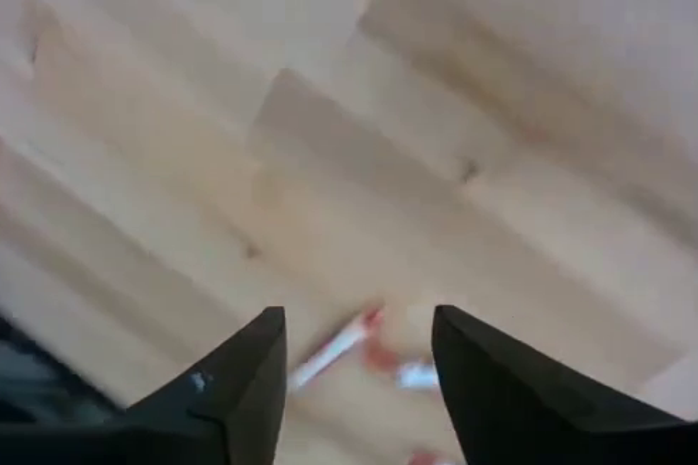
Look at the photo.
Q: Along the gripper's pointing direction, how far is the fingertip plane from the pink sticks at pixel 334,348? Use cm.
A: Estimated 12.3 cm.
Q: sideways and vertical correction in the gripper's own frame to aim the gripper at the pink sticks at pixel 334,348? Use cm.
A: Go 0.7 cm left and 8.3 cm down.
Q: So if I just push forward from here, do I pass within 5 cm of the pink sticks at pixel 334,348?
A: No
